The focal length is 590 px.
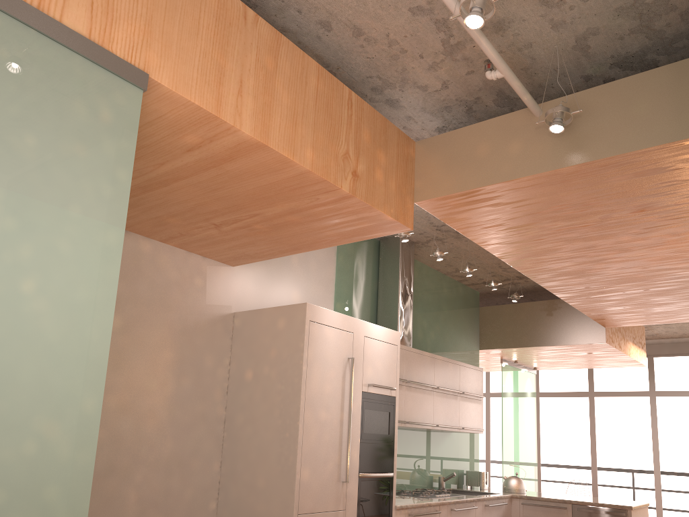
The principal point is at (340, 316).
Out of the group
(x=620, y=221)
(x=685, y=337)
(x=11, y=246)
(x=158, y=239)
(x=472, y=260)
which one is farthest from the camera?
(x=685, y=337)

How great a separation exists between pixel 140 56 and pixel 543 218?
256 cm

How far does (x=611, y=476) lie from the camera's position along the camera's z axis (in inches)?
414

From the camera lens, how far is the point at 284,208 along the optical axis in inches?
130

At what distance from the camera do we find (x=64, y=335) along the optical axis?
1.80m

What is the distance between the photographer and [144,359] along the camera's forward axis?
12.5 ft

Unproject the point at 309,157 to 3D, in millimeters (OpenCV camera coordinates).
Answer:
(-146, -753, 2815)

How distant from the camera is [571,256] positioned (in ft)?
14.5

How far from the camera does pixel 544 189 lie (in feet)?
10.8

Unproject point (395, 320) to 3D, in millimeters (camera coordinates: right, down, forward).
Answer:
(532, 44, 5729)

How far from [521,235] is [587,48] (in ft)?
4.19

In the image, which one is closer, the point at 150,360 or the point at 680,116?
the point at 680,116

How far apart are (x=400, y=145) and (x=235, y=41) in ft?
4.26

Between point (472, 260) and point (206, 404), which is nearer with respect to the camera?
point (206, 404)

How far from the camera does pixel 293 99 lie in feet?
9.05

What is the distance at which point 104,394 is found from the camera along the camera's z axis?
358 cm

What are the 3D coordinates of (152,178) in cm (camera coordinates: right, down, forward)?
(-95, -70, 299)

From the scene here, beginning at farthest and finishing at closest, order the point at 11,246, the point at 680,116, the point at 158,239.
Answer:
the point at 158,239 > the point at 680,116 > the point at 11,246

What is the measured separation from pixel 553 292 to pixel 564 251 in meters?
1.20

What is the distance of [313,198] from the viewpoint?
314cm

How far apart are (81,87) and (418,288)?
503cm

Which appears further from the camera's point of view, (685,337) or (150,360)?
(685,337)

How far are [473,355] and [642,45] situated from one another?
16.3 ft
